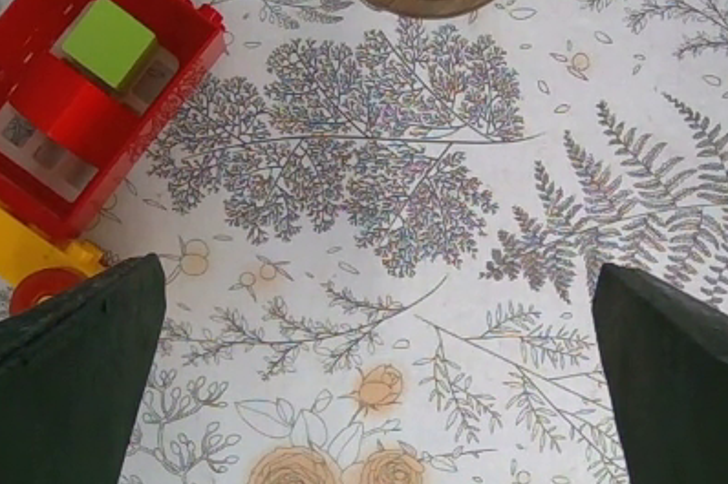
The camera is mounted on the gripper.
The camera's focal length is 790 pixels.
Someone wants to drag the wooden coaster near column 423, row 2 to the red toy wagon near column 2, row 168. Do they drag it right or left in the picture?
left

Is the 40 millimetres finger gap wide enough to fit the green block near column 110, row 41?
Yep

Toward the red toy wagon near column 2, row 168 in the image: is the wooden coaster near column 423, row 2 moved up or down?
down

